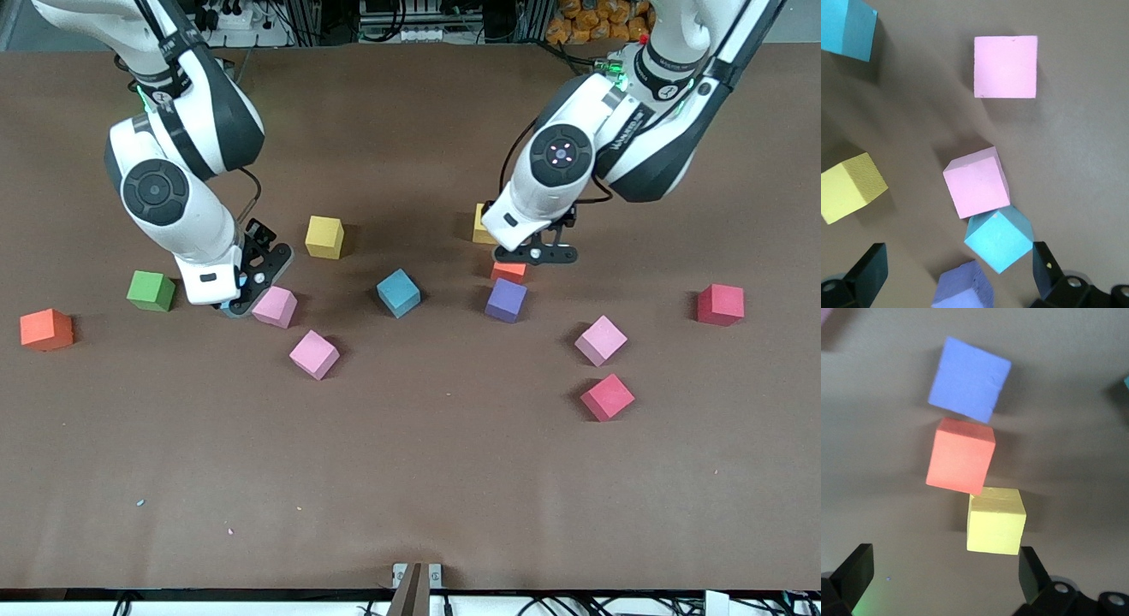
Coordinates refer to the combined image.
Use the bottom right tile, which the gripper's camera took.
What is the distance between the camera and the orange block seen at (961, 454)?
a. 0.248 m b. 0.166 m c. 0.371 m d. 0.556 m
a.
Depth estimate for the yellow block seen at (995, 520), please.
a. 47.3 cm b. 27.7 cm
b.
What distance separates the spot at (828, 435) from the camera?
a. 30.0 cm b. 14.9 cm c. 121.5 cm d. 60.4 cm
a.
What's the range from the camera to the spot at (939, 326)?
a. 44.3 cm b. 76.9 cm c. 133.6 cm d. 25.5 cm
d.
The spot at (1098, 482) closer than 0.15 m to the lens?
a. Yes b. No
b.
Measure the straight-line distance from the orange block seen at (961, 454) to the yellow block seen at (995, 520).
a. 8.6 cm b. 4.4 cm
a.
